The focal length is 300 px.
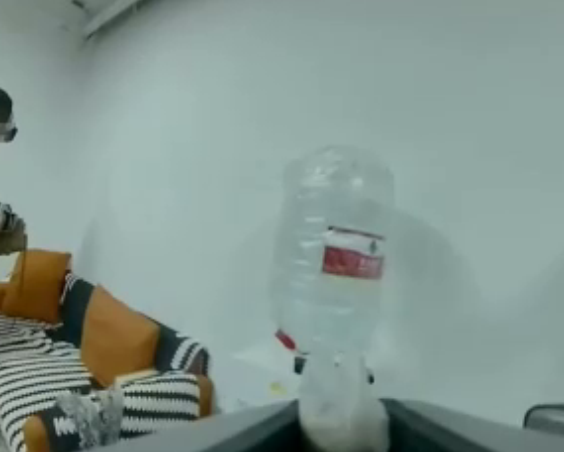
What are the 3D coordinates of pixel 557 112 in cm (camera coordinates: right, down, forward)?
(73.8, -34.6, 59.0)

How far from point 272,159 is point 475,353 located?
91.8 cm

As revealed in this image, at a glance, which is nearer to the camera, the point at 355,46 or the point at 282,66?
the point at 355,46

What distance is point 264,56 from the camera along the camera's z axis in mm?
1234

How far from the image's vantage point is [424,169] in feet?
2.573

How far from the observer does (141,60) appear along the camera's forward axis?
1.882m

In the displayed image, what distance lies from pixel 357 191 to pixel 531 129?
1.813 ft

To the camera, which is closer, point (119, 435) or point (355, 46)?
point (119, 435)

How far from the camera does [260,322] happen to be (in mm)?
1020

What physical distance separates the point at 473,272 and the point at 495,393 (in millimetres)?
333

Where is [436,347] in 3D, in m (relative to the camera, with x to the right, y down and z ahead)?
(0.401, 0.325, 0.678)

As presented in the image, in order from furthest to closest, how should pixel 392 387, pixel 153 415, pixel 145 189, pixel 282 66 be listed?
pixel 145 189
pixel 282 66
pixel 153 415
pixel 392 387

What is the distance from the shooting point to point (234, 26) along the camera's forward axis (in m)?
1.402

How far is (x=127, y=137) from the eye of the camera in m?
1.751

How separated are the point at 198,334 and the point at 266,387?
26.30 inches

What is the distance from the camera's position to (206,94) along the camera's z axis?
4.585 ft

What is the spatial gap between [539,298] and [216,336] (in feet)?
3.575

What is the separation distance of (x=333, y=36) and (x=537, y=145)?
2.727 feet

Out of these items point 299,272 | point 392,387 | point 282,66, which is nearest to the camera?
point 299,272

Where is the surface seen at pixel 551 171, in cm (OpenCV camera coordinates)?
(69.4, -16.5, 58.6)

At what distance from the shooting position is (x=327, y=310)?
0.598 meters

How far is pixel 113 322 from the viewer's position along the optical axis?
1212mm

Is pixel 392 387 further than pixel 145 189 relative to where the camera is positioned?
No
